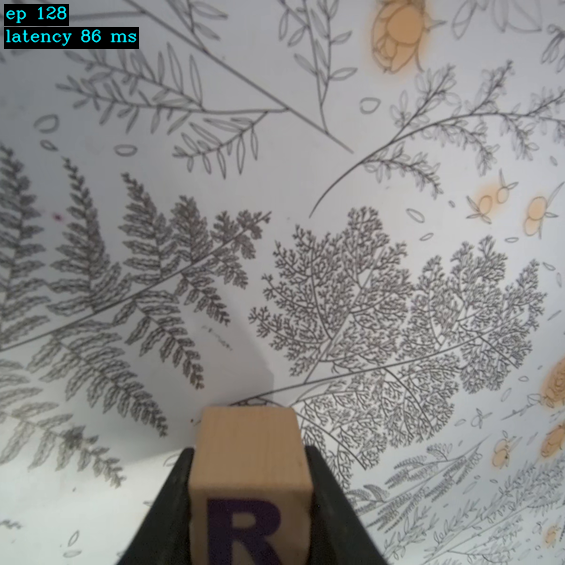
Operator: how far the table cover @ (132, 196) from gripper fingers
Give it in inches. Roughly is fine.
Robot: 3 inches
